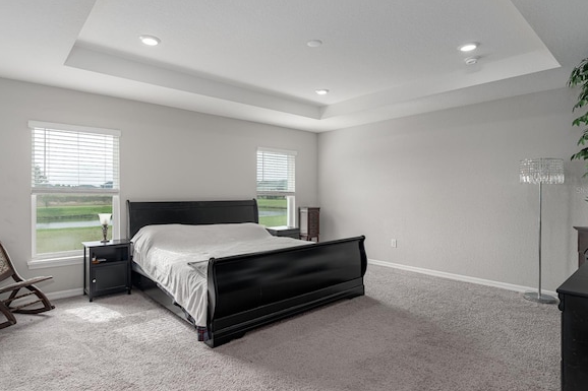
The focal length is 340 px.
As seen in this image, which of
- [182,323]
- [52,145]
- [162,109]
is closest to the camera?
[182,323]

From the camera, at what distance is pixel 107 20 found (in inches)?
111

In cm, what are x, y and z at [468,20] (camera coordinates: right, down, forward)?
(146, -146, 287)

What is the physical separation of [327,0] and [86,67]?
252 centimetres

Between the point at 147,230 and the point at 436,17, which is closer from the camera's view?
the point at 436,17

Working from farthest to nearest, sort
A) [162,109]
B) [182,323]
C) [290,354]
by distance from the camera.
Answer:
[162,109] → [182,323] → [290,354]

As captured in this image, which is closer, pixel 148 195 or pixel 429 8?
pixel 429 8

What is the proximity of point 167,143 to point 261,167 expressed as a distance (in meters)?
1.78

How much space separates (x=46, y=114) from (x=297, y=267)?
11.1 ft

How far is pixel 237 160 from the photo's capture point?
5706mm

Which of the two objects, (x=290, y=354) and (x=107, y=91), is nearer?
(x=290, y=354)

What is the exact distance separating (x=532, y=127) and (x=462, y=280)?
2250mm

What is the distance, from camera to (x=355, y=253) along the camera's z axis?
4.21 m

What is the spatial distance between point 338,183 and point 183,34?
4.23m

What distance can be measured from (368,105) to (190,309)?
12.3 feet

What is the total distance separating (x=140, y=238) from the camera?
14.0 feet

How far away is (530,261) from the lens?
174 inches

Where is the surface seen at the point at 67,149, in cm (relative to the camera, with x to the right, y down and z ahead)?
(-275, -56, 410)

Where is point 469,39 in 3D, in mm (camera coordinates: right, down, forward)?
(1644, -1471, 3225)

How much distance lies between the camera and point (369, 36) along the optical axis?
314 cm

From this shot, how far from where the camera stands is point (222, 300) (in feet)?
9.26

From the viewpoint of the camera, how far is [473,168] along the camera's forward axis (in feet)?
16.1

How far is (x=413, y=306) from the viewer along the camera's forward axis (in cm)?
385
